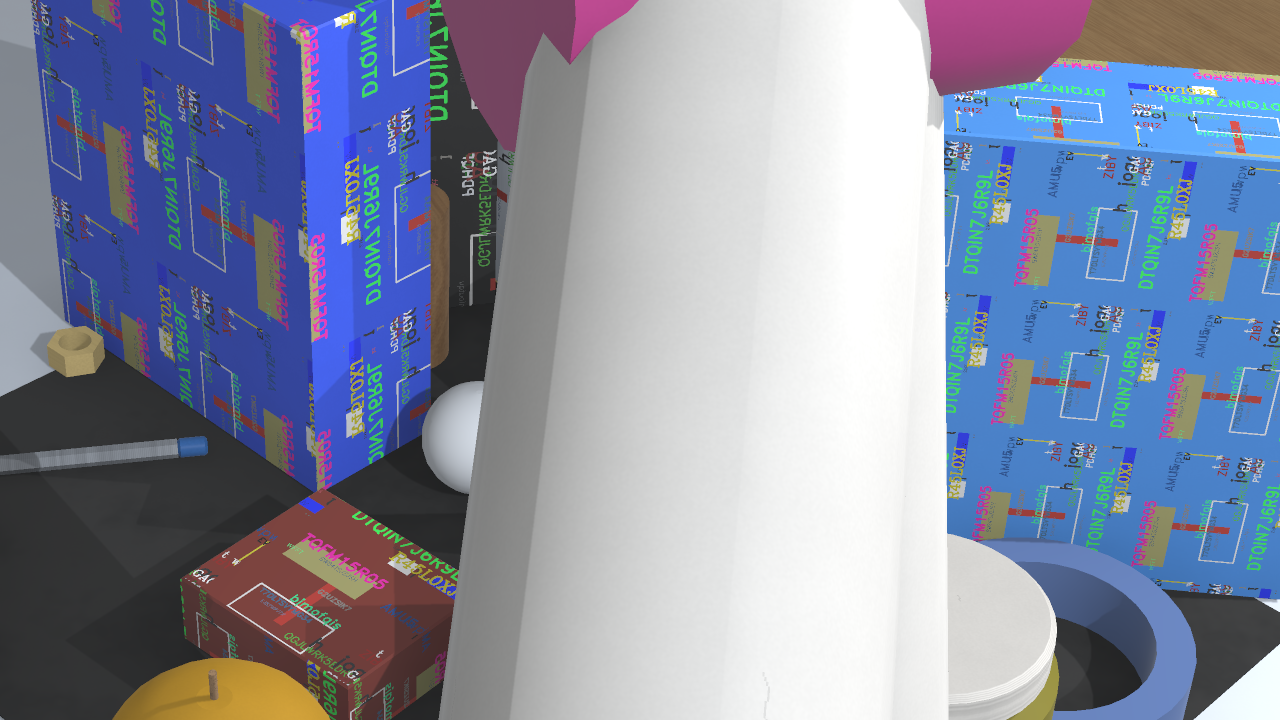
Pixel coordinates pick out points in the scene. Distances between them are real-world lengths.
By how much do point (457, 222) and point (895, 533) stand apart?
62.0 centimetres

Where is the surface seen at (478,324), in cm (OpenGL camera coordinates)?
(-6.7, 1.5, -102.6)

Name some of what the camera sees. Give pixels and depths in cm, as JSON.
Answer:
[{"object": "nut", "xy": [75, 351], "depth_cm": 98.0}]

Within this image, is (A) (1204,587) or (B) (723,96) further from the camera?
(A) (1204,587)

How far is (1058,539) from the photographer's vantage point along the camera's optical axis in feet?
2.952

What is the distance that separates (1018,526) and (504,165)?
0.859ft

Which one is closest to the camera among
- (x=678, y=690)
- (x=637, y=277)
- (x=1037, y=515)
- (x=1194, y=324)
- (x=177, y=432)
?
(x=678, y=690)

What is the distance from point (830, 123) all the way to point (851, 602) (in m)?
0.081

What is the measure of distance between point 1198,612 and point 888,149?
523 mm

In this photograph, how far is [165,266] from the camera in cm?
93.8

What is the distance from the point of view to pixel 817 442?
39.0 cm

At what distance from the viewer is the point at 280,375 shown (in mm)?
913

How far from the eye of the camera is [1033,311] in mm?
843

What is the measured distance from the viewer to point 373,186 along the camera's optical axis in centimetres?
87.6

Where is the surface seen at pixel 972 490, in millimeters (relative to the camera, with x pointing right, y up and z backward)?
(120, -47, -890)

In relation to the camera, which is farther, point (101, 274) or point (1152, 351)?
point (101, 274)

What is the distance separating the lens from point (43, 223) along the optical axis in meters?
1.072

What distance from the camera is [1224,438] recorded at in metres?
0.867
